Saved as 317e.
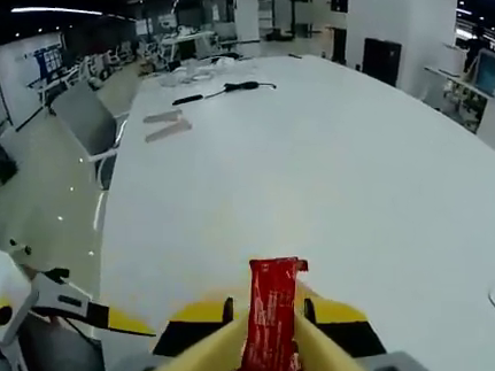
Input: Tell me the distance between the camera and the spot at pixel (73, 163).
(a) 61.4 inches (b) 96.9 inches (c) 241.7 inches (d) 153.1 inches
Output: (b)
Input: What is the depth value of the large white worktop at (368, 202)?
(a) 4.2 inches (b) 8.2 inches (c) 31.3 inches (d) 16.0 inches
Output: (d)
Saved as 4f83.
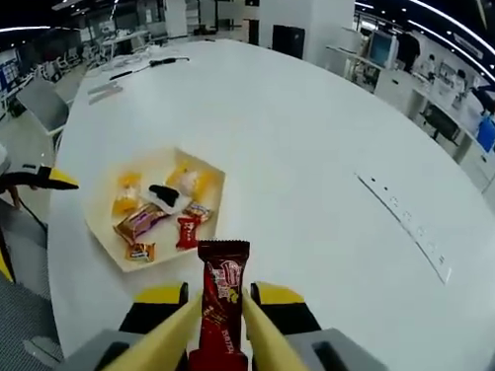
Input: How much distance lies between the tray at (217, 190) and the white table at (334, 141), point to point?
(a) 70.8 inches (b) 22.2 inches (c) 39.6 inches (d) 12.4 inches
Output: (d)
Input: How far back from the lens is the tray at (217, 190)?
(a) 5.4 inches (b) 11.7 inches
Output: (b)
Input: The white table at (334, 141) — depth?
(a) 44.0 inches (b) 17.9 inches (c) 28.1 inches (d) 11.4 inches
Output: (b)
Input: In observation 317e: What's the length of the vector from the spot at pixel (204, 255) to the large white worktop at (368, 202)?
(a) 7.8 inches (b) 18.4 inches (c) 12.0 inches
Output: (c)
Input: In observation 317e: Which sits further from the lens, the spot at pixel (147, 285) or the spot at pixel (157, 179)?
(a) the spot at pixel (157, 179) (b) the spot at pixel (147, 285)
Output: (a)
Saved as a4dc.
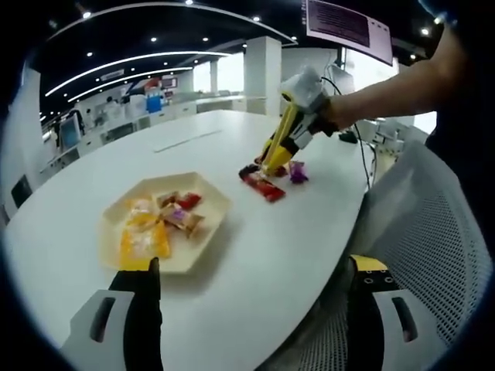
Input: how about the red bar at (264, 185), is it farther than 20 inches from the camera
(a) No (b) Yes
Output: (a)
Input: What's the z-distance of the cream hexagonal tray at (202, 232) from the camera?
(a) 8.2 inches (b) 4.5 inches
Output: (a)
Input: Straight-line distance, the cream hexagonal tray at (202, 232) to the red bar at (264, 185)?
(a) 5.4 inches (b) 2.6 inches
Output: (a)
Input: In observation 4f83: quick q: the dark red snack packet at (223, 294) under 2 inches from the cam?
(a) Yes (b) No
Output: (b)
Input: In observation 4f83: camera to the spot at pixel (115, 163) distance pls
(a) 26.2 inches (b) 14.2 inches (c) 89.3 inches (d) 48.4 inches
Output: (b)
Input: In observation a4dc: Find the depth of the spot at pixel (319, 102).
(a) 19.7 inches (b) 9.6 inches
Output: (b)
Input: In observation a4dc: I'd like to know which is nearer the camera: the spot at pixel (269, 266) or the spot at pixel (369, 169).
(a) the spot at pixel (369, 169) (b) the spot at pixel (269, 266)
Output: (b)
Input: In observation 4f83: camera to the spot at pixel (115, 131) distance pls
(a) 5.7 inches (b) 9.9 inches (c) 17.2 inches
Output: (c)
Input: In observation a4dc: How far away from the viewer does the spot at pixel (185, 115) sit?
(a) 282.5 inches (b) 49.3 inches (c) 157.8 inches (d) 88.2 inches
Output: (d)
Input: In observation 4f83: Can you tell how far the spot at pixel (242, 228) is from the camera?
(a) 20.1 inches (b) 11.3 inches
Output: (b)
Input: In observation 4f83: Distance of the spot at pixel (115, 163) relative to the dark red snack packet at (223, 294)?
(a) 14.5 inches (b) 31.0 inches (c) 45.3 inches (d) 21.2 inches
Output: (a)
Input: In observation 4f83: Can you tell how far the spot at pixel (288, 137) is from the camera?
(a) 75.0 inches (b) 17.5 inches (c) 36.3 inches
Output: (b)
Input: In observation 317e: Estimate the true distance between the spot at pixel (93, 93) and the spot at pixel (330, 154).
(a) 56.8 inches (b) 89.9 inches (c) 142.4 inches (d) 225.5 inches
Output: (a)
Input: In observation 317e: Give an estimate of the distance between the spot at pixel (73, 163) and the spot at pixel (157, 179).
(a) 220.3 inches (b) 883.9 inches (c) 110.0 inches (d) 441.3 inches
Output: (c)
